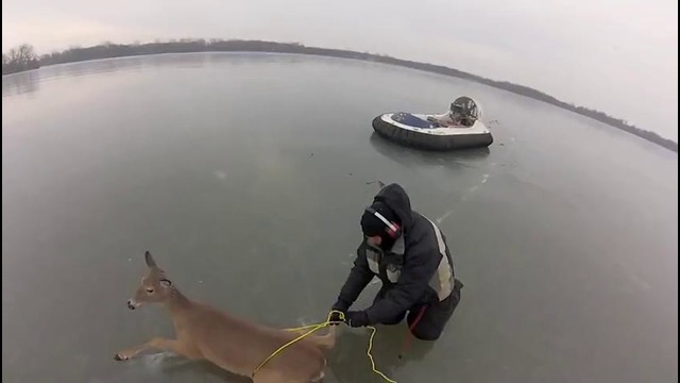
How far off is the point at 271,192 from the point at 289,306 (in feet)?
9.24

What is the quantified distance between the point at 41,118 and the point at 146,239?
5.78 meters

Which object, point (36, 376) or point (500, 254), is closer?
point (36, 376)

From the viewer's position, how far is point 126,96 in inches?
458

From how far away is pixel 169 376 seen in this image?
379cm

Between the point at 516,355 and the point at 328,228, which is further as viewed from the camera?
the point at 328,228

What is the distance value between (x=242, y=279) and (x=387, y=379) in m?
1.86

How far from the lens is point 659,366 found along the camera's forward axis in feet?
15.6

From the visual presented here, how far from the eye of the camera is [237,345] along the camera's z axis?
3643 mm

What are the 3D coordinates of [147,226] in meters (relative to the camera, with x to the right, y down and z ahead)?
(-2.36, 0.42, 5.93)

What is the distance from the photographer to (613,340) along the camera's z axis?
5016mm

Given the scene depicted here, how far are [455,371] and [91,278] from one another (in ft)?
11.9

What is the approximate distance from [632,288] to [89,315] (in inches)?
240

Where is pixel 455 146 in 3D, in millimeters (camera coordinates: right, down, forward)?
(2562, -1003, 10789)

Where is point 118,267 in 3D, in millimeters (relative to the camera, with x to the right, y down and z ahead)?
(-2306, 791, 5055)

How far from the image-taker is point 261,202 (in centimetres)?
689

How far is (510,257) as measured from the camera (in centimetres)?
628

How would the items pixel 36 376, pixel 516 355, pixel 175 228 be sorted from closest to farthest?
pixel 36 376 < pixel 516 355 < pixel 175 228

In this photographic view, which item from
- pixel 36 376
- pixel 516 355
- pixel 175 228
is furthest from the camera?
pixel 175 228

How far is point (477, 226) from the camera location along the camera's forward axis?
23.2ft

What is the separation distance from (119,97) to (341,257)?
8.42 metres

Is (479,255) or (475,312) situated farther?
(479,255)

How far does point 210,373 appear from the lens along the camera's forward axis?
381 centimetres
